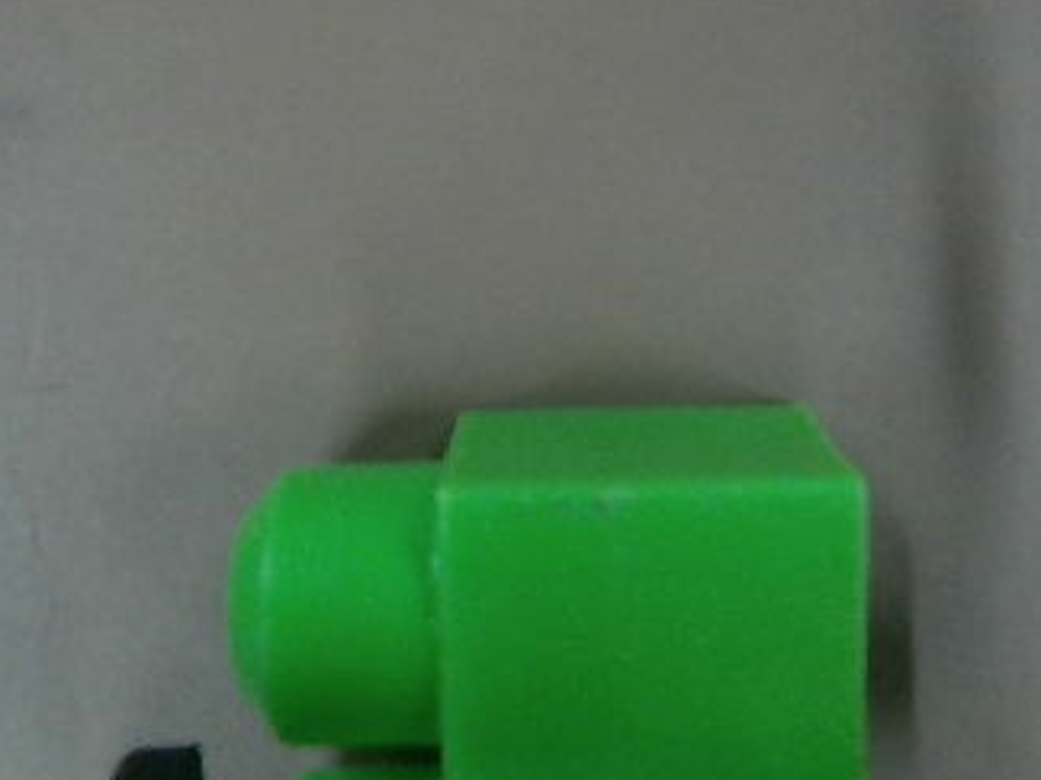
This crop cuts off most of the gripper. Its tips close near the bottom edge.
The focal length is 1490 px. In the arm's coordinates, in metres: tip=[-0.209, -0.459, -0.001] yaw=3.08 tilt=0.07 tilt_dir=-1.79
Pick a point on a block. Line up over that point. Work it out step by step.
Block: at (634, 704)
Going straight down, the gripper lands at: (653, 774)
Gap right in the picture ≈ -0.004 m
Gap up in the picture ≈ 0.018 m
Picture right, in the arm's axes = (cos(yaw), sin(yaw)) = (cos(3.08), sin(3.08)) = (-0.998, 0.062)
Picture up, in the arm's axes = (-sin(yaw), cos(yaw)) = (-0.062, -0.998)
Move = gap right × picture right + gap up × picture up = -0.004 × (-0.998, 0.062) + 0.018 × (-0.062, -0.998) = (0.003, -0.018) m
Goal = tip + move = (-0.209, -0.459) + (0.003, -0.018) = (-0.206, -0.477) m
Distance to move = √(0.003² + (-0.018)²) = 0.018 m
Already lined up (within 0.02 m)? 0.018 < 0.02, so yes
